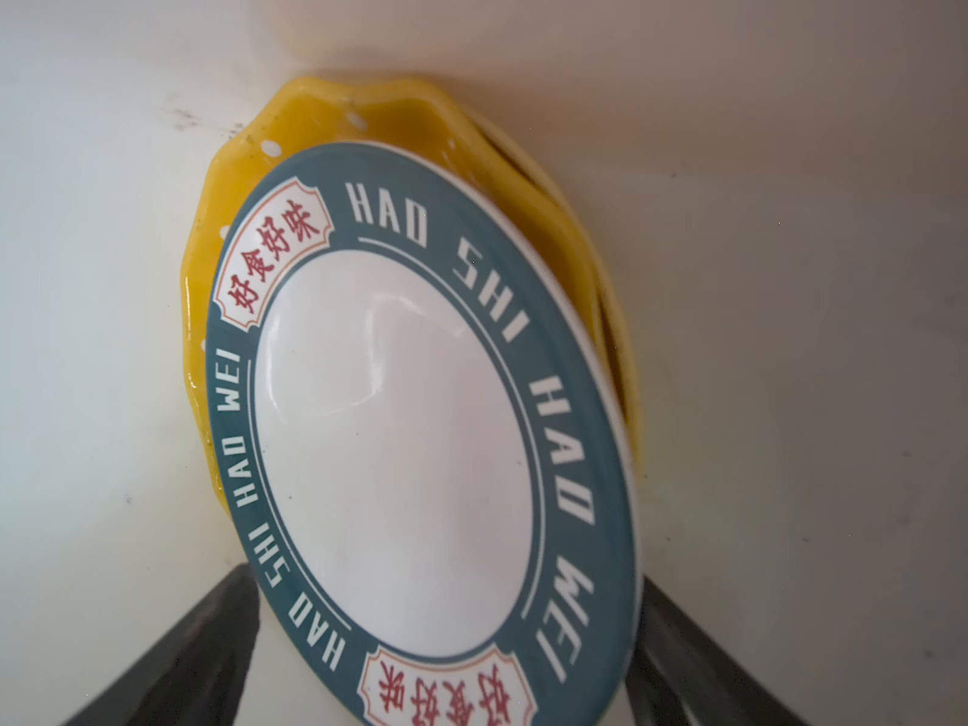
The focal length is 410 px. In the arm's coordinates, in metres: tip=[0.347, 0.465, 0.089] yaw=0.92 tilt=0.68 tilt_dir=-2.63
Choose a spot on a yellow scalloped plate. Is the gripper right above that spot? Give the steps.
Yellow scalloped plate: pixel (223, 188)
Spot straight below the gripper: (452, 559)
Error right in the picture ≈ -0.112 m
Error up in the picture ≈ 0.094 m
Picture right, in the arm's axes = (cos(yaw), sin(yaw)) = (cos(0.92), sin(0.92)) = (0.606, 0.796)
Picture up, in the arm's axes = (-sin(yaw), cos(yaw)) = (-0.796, 0.606)
Move = error right * picture right + error up * picture up = -0.112 * (0.606, 0.796) + 0.094 * (-0.796, 0.606) = (-0.143, -0.032) m
New position = tip + move = (0.347, 0.465) + (-0.143, -0.032) = (0.204, 0.433) m
Length of the move = sqrt((-0.143)^2 + (-0.032)^2) = 0.147 m
Lined up (within 0.02 m)? 0.147 >= 0.02, so no
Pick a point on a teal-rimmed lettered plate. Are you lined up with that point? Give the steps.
Teal-rimmed lettered plate: pixel (412, 409)
Spot straight below the gripper: (452, 559)
Error right in the picture ≈ -0.022 m
Error up in the picture ≈ 0.029 m
Picture right, in the arm's axes = (cos(yaw), sin(yaw)) = (cos(0.92), sin(0.92)) = (0.606, 0.796)
Picture up, in the arm's axes = (-sin(yaw), cos(yaw)) = (-0.796, 0.606)
Move = error right * picture right + error up * picture up = -0.022 * (0.606, 0.796) + 0.029 * (-0.796, 0.606) = (-0.036, 0.000) m
New position = tip + move = (0.347, 0.465) + (-0.036, 0.000) = (0.311, 0.465) m
Length of the move = sqrt((-0.036)^2 + 0.000^2) = 0.036 m
Lined up (within 0.02 m)? 0.036 >= 0.02, so no
